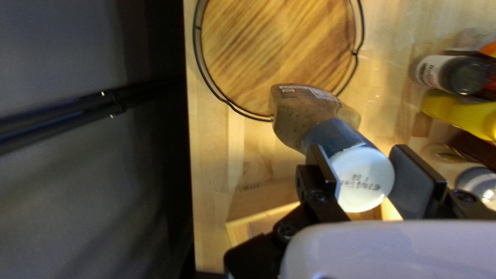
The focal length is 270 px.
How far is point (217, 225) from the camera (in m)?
0.56
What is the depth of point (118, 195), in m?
0.56
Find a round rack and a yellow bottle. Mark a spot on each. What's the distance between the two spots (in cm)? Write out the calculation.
Round rack: pixel (279, 47), depth ≈ 41.0 cm
Yellow bottle: pixel (460, 110), depth ≈ 35.1 cm
Offset in the image plane ≈ 25.0 cm
Depth offset = 41.0 - 35.1 = 5.9 cm
Straight-line distance = sqrt(offset in the image plane^2 + depth offset^2) = sqrt(25.0^2 + 5.9^2) = 25.7 cm
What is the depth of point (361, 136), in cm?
15.7
